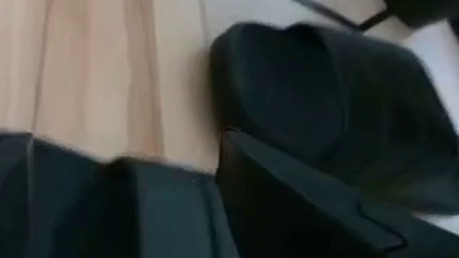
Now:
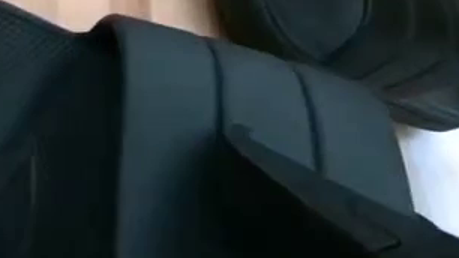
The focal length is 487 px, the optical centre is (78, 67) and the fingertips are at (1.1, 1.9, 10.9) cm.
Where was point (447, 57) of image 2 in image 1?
[422, 156]
